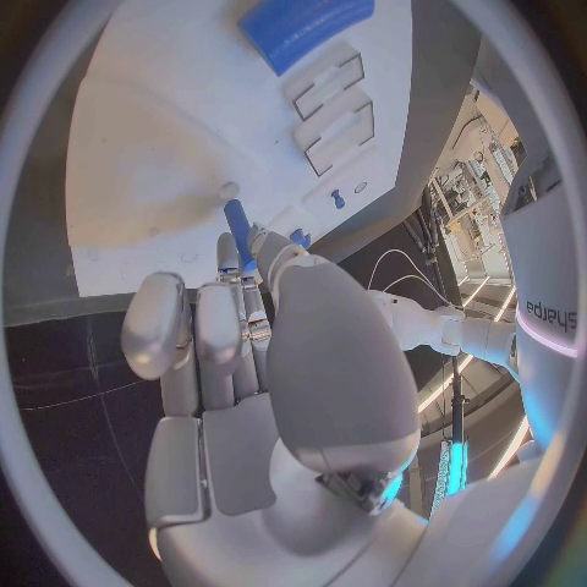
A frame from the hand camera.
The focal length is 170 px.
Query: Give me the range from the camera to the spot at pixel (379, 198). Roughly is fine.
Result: 30 cm
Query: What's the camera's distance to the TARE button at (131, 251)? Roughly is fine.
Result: I don't see the TARE button anywhere in the frame.
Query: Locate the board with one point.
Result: (159, 147)
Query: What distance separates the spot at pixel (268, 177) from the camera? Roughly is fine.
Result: 15 cm
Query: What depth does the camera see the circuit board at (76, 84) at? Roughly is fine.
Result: There isn't a circuit board in this view.
